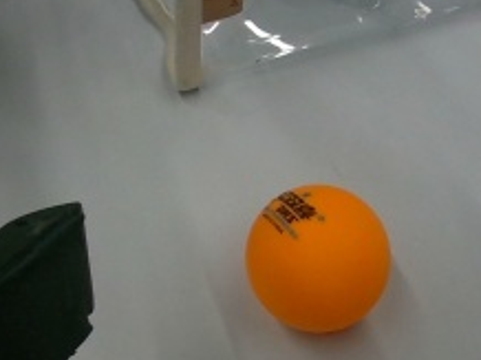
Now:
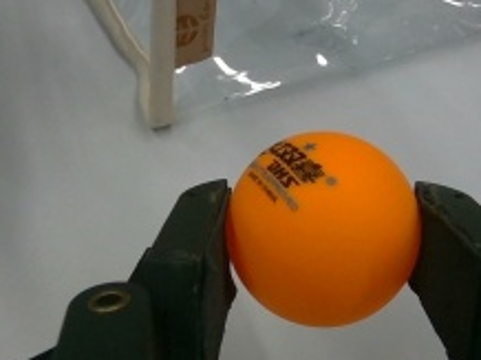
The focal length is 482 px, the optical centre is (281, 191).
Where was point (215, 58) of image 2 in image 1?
[245, 20]
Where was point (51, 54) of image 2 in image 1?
[76, 17]
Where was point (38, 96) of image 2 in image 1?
[61, 60]
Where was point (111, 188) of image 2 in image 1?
[135, 155]
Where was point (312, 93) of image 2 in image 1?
[350, 55]
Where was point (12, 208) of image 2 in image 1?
[33, 175]
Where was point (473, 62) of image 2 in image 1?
out of view
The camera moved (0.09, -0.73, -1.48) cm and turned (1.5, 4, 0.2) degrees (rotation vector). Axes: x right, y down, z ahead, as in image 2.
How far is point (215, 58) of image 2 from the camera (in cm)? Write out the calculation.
In image 1: (245, 20)
Lens distortion: small
Corrected for the turn = (245, 20) rotated by (-1.5, -4, -0.2) degrees = (211, 33)
Disparity in y = 33 - 58 = -25 px
Pixels from centre = 33 - 191 = -158 px
Depth = (focal length × move down - pixels from centre × move ahead) / disparity = (482 × (-0.73) - (-158) × (-1.48)) / (-25) = (-351.86 - 233.84) / (-25) = -585.7 / (-25) = 23.4 cm
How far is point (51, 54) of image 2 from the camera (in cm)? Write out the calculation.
In image 1: (76, 17)
Lens distortion: small
Corrected for the turn = (76, 17) rotated by (-1.5, -4, -0.2) degrees = (36, 26)
Disparity in y = 26 - 54 = -28 px
Pixels from centre = 26 - 191 = -165 px
Depth = (focal length × move down - pixels from centre × move ahead) / disparity = (482 × (-0.73) - (-165) × (-1.48)) / (-28) = (-351.86 - 244.2) / (-28) = -596.06 / (-28) = 21.3 cm
